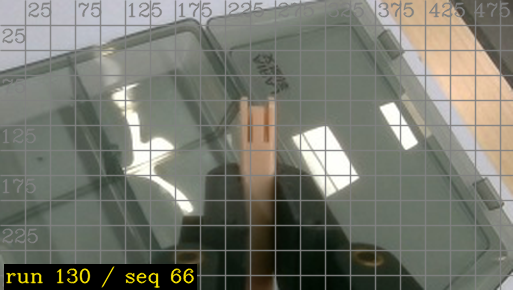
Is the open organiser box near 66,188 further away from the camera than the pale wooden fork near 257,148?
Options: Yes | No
Yes
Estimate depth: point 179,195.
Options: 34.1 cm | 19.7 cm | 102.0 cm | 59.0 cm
19.7 cm
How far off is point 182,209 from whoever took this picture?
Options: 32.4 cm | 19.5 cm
19.5 cm
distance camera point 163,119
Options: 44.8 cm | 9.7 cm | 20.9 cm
20.9 cm
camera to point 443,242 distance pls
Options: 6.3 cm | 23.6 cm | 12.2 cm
23.6 cm
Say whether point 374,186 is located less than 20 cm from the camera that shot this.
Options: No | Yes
No
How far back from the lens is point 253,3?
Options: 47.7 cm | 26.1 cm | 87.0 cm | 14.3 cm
26.1 cm
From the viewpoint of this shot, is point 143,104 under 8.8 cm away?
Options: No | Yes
No
